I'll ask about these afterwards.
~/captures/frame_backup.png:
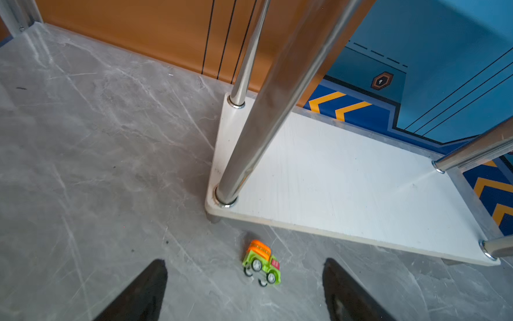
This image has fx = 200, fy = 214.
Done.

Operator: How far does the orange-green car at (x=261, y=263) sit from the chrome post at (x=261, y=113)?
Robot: About 188 mm, straight-line.
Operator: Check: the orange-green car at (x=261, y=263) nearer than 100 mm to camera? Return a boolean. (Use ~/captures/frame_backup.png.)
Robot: false
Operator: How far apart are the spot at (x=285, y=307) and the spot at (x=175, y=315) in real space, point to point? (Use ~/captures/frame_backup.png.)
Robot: About 132 mm apart.
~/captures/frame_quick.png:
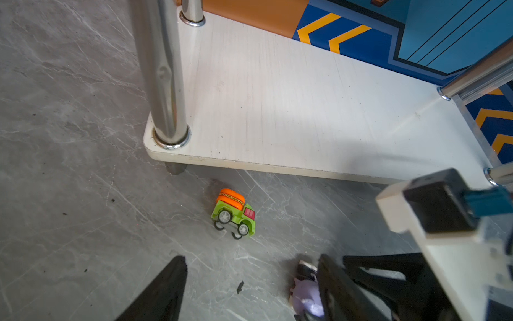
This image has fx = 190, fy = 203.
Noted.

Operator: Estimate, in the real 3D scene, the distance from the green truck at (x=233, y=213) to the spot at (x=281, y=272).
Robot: Looks like 84 mm.
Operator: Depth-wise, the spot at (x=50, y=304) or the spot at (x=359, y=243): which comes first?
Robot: The spot at (x=50, y=304) is nearer the lens.
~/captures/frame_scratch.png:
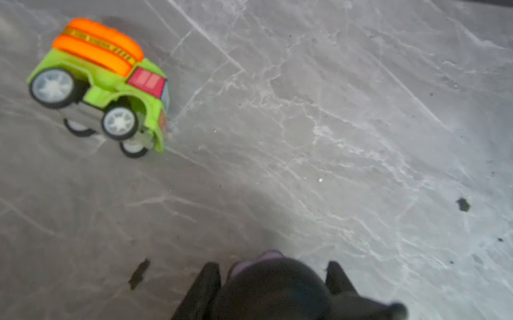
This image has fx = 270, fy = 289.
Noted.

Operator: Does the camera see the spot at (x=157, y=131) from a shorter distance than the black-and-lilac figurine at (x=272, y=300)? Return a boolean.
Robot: false
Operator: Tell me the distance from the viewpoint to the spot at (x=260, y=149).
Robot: 130 mm.
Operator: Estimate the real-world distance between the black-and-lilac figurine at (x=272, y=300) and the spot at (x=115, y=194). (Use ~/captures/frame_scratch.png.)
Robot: About 79 mm apart.
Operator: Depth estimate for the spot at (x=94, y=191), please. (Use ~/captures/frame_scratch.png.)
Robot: It's about 114 mm away.
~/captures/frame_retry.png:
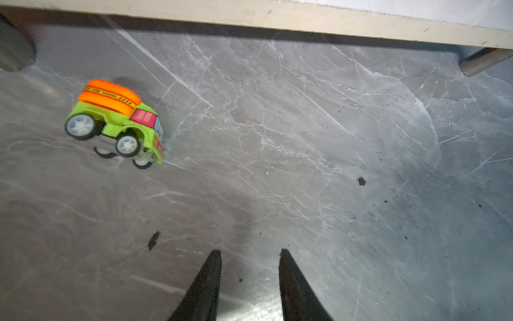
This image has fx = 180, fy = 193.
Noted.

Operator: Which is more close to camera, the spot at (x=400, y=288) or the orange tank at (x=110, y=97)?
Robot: The orange tank at (x=110, y=97) is closest.
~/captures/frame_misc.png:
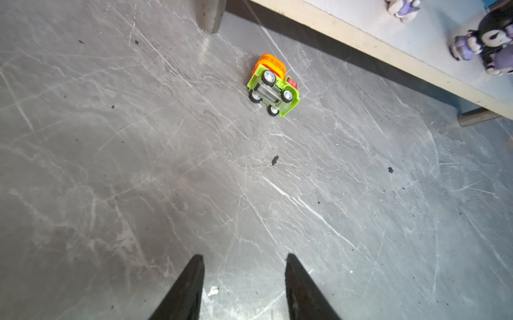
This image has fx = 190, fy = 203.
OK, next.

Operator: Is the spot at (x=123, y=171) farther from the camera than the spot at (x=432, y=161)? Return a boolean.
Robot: false
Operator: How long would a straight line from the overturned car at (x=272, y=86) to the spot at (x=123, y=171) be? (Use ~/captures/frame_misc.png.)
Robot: Close to 133 mm.
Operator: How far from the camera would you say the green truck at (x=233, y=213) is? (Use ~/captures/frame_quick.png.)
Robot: Estimated at 191 mm.
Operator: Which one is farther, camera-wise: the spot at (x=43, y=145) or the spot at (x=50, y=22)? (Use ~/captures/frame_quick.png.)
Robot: The more distant is the spot at (x=50, y=22).
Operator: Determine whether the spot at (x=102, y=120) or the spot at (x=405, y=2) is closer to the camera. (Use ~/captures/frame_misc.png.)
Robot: The closer one is the spot at (x=102, y=120).
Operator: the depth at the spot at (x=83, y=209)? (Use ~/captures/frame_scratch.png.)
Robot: Estimated at 113 mm.
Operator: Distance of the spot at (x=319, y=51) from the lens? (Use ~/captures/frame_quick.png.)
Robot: Looks like 287 mm.
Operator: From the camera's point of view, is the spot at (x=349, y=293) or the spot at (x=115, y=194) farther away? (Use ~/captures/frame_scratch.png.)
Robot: The spot at (x=115, y=194) lies farther out.
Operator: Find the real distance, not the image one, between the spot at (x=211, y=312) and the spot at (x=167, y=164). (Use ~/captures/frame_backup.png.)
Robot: Just about 191 mm.
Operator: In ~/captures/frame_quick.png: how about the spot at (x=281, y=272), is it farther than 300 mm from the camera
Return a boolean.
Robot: false
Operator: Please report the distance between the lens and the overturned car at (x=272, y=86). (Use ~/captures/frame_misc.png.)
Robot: 168 mm, roughly.
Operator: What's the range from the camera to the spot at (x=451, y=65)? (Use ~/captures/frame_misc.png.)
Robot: It's about 233 mm away.
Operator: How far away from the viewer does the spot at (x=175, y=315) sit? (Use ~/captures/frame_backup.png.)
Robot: About 208 mm from the camera.
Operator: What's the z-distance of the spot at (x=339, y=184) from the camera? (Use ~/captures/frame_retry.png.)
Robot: It's 152 mm away.
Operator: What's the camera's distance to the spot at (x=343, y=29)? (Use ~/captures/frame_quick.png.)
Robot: I'd estimate 419 mm.
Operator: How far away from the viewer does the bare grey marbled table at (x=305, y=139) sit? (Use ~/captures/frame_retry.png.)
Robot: 154 mm from the camera.
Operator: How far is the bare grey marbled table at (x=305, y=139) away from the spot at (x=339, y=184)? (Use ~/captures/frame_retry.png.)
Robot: I get 46 mm.
